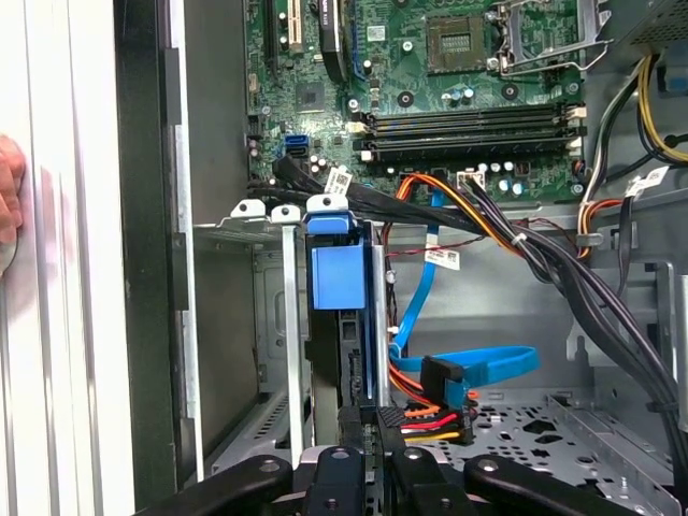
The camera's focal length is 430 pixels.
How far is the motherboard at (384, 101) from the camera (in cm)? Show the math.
Physical size ≈ 24.3 cm
Edges: (247, 101), (581, 101)
Size in pixels = 581 - 247 = 334 px
Depth = focal length * physical size / size in pixels = 430 * 24.3 / 334 = 31.3 cm
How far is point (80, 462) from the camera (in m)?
0.36
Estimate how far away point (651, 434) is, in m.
0.24
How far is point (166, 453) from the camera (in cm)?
16.9
